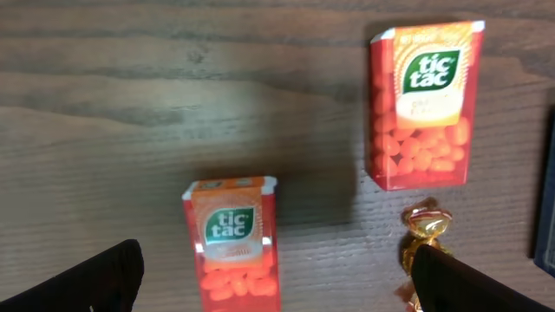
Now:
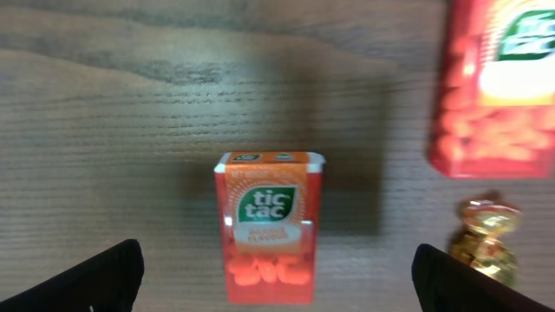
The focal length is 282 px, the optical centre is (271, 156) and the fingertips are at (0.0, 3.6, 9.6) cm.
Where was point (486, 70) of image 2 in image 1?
[400, 100]
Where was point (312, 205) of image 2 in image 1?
[270, 223]
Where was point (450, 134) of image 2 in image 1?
[383, 153]
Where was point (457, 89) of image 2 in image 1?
[383, 116]
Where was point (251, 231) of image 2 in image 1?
[219, 249]
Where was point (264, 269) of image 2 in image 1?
[235, 283]
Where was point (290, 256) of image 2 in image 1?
[256, 269]
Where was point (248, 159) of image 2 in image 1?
[212, 186]
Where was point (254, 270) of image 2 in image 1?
[226, 285]
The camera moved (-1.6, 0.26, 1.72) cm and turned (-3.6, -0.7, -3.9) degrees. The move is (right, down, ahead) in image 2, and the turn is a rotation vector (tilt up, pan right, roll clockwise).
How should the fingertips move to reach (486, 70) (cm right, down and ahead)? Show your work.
Match in image 1: (400, 100)
Lens distortion: small
Corrected for the turn = (400, 100) rotated by (3.6, 0.7, 3.9) degrees = (410, 90)
Parallax in x = 410 - 486 = -76 px
Pixels from centre = 410 - 271 = 139 px
Depth = (focal length * move right - pixels from centre * move ahead) / parallax = (282 * (-1.6) - 139 * 1.72) / (-76) = (-451.2 - 239.08) / (-76) = -690.28 / (-76) = 9.1 cm
Right of the camera = (x - centre x) * depth / focal length = (486 - 271) * 9.1 / 282 = 6.9 cm
Down from the camera = (y - centre y) * depth / focal length = (70 - 156) * 9.1 / 282 = -2.8 cm
From the fingertips = (right, down, depth) - fingertips = (6.9, -2.8, 9.1) - (0.0, 3.6, 9.6) = (6.9, -6.4, -0.5) cm
If I closed now, would that point be between the fingertips? no
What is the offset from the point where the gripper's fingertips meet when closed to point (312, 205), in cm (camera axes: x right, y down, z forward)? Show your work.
Match in image 1: (270, 223)
Lens distortion: small
Corrected for the turn = (270, 223) rotated by (3.6, 0.7, 3.9) degrees = (270, 204)
Parallax in x = 270 - 312 = -42 px
Pixels from centre = 270 - 271 = -1 px
Depth = (focal length * move right - pixels from centre * move ahead) / parallax = (282 * (-1.6) - (-1) * 1.72) / (-42) = (-451.2 - (-1.72)) / (-42) = -449.48 / (-42) = 10.7 cm
Right of the camera = (x - centre x) * depth / focal length = (312 - 271) * 10.7 / 282 = 1.6 cm
Down from the camera = (y - centre y) * depth / focal length = (205 - 156) * 10.7 / 282 = 1.9 cm
From the fingertips = (right, down, depth) - fingertips = (1.6, 1.9, 10.7) - (0.0, 3.6, 9.6) = (1.6, -1.7, 1.1) cm
If I closed now, would that point be between the fingertips? no
